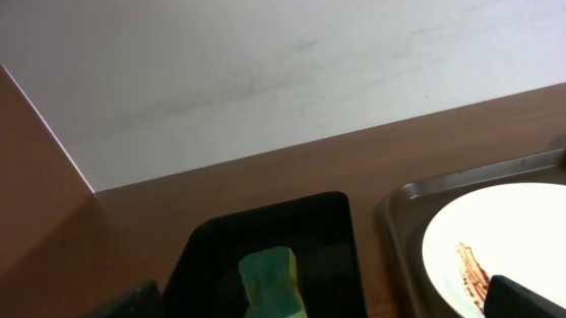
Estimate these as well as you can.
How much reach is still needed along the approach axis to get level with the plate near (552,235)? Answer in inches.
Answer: Along the gripper's pointing direction, the plate near (552,235) lies ahead of the fingertips by 7.0 inches.
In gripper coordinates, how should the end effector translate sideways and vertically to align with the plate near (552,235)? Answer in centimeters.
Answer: The in-plane displacement from the gripper axis to the plate near (552,235) amounts to 20.9 centimeters right and 10.7 centimeters down.
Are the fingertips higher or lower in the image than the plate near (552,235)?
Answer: In the image, the fingertips appear lower than the plate near (552,235).
